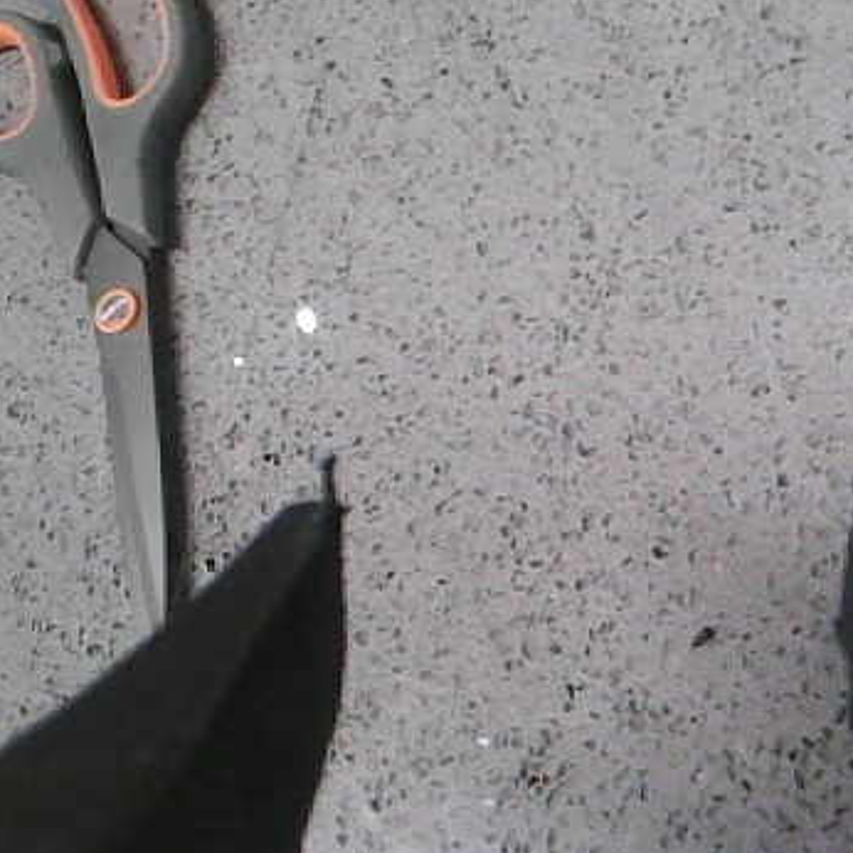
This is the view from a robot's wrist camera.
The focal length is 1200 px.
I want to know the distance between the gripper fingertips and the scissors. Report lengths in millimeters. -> 233 mm
